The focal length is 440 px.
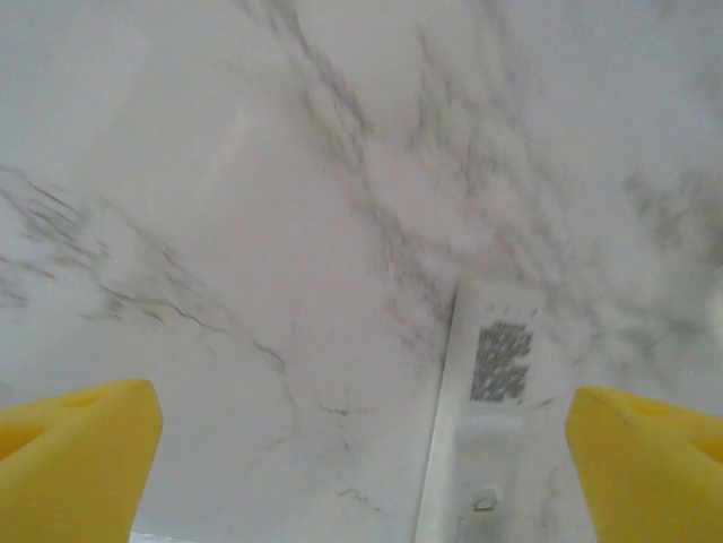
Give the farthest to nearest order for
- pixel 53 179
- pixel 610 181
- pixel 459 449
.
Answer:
1. pixel 610 181
2. pixel 459 449
3. pixel 53 179

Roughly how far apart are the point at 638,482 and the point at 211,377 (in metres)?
0.15

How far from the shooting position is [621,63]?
25.6 centimetres

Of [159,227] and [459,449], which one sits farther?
[459,449]

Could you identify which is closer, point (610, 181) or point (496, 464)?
point (496, 464)

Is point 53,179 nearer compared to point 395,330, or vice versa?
point 53,179

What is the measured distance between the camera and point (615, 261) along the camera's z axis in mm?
264

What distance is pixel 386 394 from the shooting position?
212 millimetres

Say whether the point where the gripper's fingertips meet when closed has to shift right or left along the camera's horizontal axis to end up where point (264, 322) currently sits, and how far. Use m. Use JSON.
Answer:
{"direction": "left", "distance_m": 0.041}

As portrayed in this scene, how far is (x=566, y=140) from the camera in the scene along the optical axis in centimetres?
24.4

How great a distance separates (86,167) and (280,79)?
83 mm

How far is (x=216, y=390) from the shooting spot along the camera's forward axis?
182 mm

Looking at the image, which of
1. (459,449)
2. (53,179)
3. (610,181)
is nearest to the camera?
(53,179)

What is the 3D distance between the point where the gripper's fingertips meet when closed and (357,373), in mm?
112

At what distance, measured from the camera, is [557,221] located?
0.804 feet

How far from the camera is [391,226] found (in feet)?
0.68

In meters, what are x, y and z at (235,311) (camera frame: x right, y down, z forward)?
(-0.052, 0.017, 0.183)

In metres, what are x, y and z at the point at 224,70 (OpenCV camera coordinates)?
(-0.054, -0.079, 0.176)

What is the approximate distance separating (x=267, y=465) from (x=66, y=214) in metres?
0.13

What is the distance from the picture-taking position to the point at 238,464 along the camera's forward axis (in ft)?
0.61

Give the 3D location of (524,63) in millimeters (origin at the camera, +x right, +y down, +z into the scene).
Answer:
(86, -108, 230)

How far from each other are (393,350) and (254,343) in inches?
2.59

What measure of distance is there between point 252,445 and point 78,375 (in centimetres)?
7.4

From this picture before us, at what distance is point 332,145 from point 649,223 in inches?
8.23

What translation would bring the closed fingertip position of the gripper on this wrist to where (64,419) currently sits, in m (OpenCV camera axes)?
(-0.050, -0.005, -0.022)

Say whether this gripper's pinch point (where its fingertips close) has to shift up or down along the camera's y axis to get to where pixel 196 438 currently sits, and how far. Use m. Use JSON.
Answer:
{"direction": "down", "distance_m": 0.039}

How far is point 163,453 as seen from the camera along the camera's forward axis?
6.93 inches
